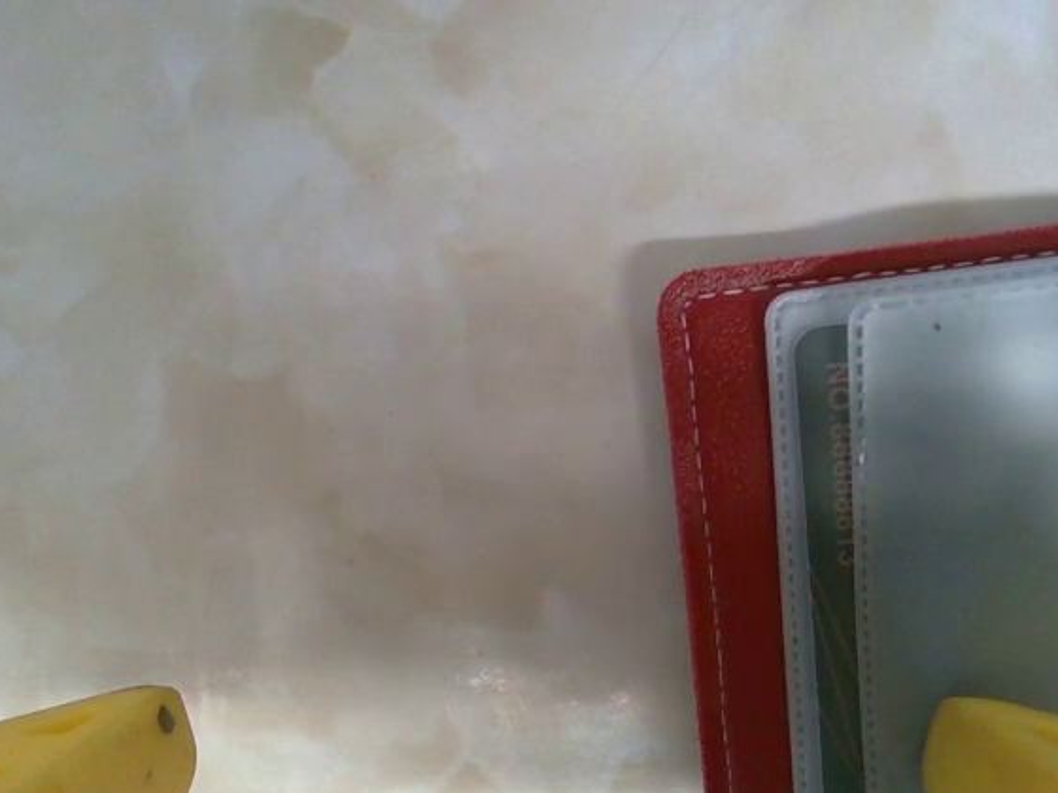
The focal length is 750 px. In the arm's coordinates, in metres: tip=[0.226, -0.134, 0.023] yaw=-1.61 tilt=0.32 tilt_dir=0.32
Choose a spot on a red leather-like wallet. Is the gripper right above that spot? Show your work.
Red leather-like wallet: pixel (709, 316)
Where the gripper would land: (570, 679)
Error right in the picture: about 0.018 m
Error up in the picture: about 0.052 m
Picture right, in the arm's axes = (cos(yaw), sin(yaw)) = (cos(-1.61), sin(-1.61)) = (-0.039, -0.999)
Picture up, in the arm's axes = (-sin(yaw), cos(yaw)) = (0.999, -0.039)
Move = error right * picture right + error up * picture up = 0.018 * (-0.039, -0.999) + 0.052 * (0.999, -0.039) = (0.051, -0.020) m
New position = tip + move = (0.226, -0.134) + (0.051, -0.020) = (0.277, -0.154) m
Length of the move = sqrt(0.051^2 + (-0.020)^2) = 0.055 m
Lined up (within 0.02 m)? 0.055 >= 0.02, so no
